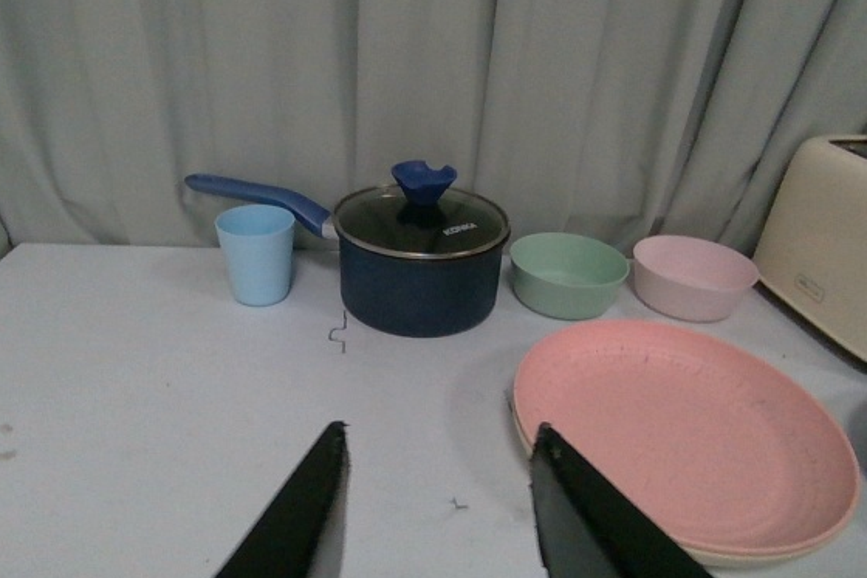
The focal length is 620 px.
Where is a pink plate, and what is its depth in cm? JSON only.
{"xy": [703, 434], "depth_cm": 46.4}
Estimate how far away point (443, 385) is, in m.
0.520
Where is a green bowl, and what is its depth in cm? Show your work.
Location: (551, 265)
Edge pixels: (513, 275), (626, 275)
Apparent size = 626 − 513 = 113 px
Actual size ≈ 11.2 cm
Distance from the camera = focal length × actual size ÷ apparent size = 620 × 11.2 ÷ 113 = 61.5 cm
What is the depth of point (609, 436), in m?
0.464
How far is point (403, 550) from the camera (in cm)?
38.1
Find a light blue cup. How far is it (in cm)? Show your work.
Location: (253, 233)
Edge pixels: (255, 205), (255, 306)
Apparent size = 306 − 205 = 101 px
Actual size ≈ 10.2 cm
Distance from the camera = focal length × actual size ÷ apparent size = 620 × 10.2 ÷ 101 = 62.6 cm
